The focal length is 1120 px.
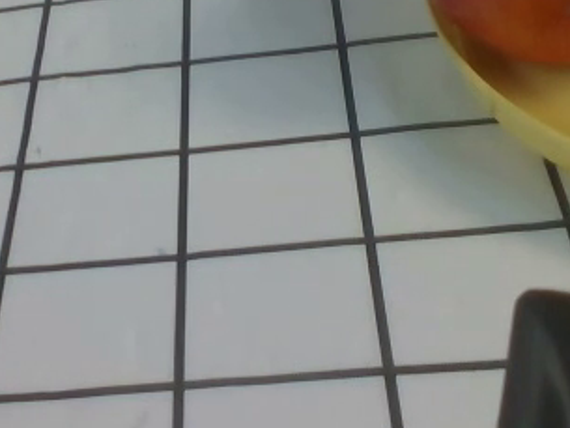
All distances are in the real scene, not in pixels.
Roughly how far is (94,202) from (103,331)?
4.6cm

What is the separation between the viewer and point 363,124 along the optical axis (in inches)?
12.69

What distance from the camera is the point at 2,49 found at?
365 millimetres

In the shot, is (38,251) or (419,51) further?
(419,51)

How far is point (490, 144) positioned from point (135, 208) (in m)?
0.097

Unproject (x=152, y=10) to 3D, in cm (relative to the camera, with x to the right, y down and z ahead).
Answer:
(-4.4, -6.8, 37.0)

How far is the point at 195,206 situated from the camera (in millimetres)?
307

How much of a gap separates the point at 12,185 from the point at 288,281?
90mm

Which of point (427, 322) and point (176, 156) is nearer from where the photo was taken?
point (427, 322)

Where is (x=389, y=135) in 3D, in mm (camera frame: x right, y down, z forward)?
(29, -22, 317)

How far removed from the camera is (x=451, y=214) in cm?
29.6

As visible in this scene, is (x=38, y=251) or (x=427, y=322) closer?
(x=427, y=322)

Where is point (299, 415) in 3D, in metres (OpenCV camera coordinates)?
(0.003, 0.045, 0.259)

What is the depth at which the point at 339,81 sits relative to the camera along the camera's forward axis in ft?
1.102

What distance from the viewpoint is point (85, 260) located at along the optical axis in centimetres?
29.7

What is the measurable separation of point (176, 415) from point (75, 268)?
0.055 m

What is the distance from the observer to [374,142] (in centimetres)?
31.6

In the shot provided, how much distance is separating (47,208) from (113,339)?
0.171 feet

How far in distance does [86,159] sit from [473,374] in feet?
0.418

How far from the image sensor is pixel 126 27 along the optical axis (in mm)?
366

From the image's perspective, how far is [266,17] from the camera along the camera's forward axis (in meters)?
0.361

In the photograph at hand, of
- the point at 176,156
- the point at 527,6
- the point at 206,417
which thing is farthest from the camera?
the point at 176,156

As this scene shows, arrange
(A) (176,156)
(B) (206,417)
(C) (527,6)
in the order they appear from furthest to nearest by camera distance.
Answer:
1. (A) (176,156)
2. (C) (527,6)
3. (B) (206,417)
